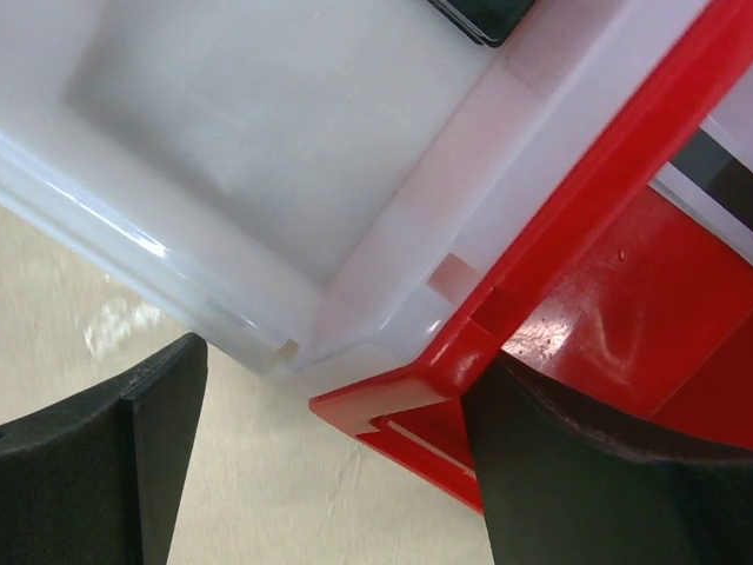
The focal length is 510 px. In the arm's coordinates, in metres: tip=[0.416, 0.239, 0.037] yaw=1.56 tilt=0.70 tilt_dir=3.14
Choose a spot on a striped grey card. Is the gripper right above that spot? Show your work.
Striped grey card: pixel (739, 194)
Where the gripper would land: (330, 343)
Error right in the picture ≈ 0.130 m
Error up in the picture ≈ 0.042 m
Picture right, in the arm's axes = (cos(yaw), sin(yaw)) = (cos(1.56), sin(1.56)) = (0.011, 1.000)
Picture up, in the arm's axes = (-sin(yaw), cos(yaw)) = (-1.000, 0.011)
Move = error right · picture right + error up · picture up = 0.130 · (0.011, 1.000) + 0.042 · (-1.000, 0.011) = (-0.041, 0.130) m
Target = tip + move = (0.416, 0.239) + (-0.041, 0.130) = (0.375, 0.369) m
Length of the move = √((-0.041)² + 0.130²) = 0.136 m
Lined up (within 0.02 m)? 0.136 ≥ 0.02, so no
